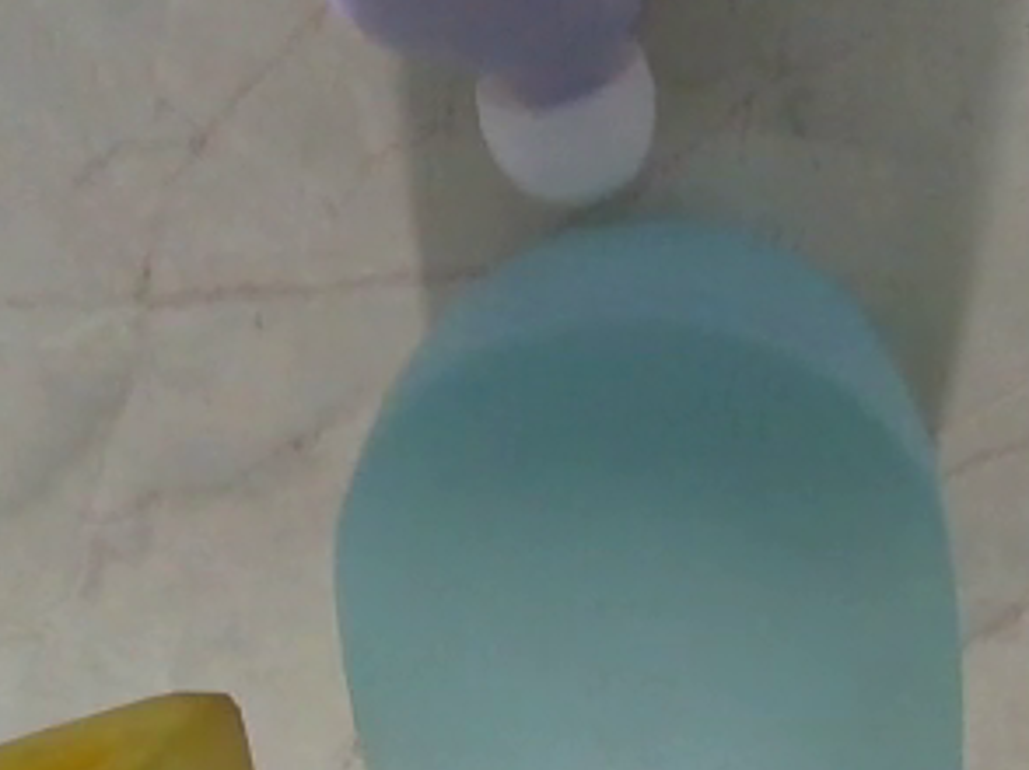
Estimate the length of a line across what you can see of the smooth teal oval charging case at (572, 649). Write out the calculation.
Physical size ≈ 3.9 cm
Endpoints: (348, 678), (956, 602)
Size in pixels = √((956 − 348)² + (678 − 602)²) = 613 px
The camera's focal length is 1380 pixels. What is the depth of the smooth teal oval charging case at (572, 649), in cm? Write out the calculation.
Distance from the camera = focal length × physical size / size in pixels = 1380 × 3.9 / 613 = 8.8 cm
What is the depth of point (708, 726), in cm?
8.8
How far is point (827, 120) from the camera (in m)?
0.099
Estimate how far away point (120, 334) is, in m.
0.109
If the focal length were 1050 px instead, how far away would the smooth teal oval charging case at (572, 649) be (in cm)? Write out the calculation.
Distance from the camera = focal length × physical size / size in pixels = 1050 × 3.9 / 613 = 6.7 cm
